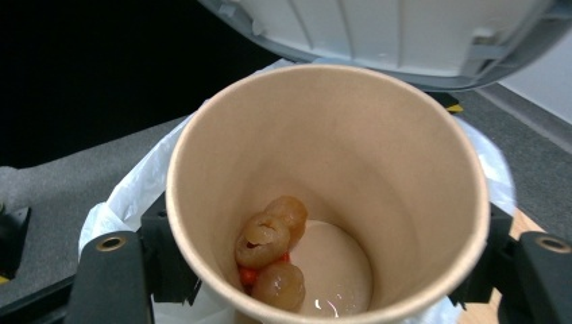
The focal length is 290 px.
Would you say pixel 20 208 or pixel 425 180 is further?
pixel 20 208

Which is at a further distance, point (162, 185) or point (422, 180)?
point (162, 185)

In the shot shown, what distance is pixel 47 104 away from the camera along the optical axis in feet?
3.390

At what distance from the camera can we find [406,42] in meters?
0.166

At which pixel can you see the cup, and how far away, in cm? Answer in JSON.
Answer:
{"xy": [324, 196], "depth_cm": 15.0}

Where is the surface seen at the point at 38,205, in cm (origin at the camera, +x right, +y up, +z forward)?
(-112.5, -20.1, 132.5)

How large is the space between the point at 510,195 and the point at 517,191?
48.24 inches

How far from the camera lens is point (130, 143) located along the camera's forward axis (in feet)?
5.091

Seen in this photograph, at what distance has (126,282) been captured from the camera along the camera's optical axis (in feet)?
0.179

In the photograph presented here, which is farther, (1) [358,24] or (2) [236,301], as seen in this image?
(1) [358,24]

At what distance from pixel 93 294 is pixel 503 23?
16.9cm

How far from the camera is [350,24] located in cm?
17.5

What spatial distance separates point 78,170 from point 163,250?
1.704 m

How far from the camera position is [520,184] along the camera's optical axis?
112.6 centimetres

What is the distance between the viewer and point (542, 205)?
1056mm

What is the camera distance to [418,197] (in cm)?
9.1

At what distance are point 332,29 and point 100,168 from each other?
62.30 inches

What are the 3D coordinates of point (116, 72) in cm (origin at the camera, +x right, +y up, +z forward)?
(-55.3, 29.4, 95.6)
